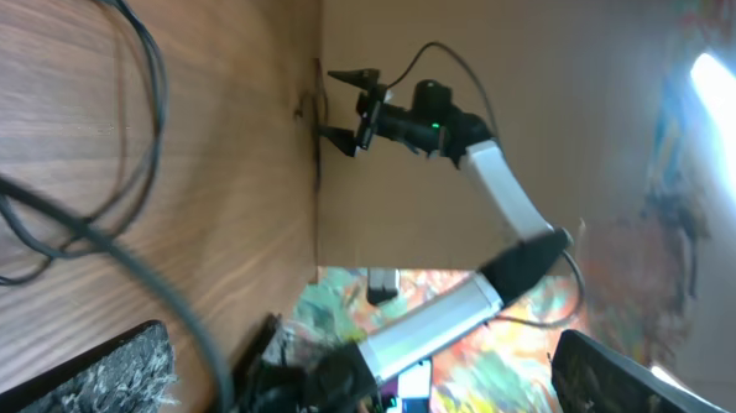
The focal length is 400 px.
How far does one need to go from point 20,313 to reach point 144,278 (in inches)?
3.96

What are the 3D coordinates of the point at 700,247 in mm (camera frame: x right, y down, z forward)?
(1902, 237, 2269)

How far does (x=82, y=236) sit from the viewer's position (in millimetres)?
237

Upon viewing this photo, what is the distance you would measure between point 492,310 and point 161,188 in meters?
0.408

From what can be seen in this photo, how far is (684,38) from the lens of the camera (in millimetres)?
2115

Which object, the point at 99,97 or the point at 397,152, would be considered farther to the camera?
the point at 397,152

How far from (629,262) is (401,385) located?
1530 millimetres

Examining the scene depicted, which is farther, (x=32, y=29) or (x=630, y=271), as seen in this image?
(x=630, y=271)

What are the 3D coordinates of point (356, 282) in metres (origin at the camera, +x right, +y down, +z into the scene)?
(-0.071, 0.480, 2.548)

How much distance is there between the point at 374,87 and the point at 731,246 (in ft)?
8.643

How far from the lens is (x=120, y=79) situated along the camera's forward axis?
26.3 centimetres

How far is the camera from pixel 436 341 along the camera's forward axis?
1.636 feet

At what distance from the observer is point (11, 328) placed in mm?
195

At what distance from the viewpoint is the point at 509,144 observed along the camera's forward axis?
0.931m

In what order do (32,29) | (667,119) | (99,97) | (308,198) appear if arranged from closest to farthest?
(32,29) < (99,97) < (308,198) < (667,119)

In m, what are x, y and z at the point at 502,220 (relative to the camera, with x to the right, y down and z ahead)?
(0.200, 0.021, 0.594)

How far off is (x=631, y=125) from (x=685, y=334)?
2144mm

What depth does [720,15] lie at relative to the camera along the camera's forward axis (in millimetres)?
2076

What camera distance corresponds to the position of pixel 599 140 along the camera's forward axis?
0.919m

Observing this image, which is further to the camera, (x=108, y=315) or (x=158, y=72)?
(x=158, y=72)

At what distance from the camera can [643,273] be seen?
2.334m

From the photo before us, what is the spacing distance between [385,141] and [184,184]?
644 mm

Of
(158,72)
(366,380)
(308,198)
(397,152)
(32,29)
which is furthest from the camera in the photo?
(397,152)
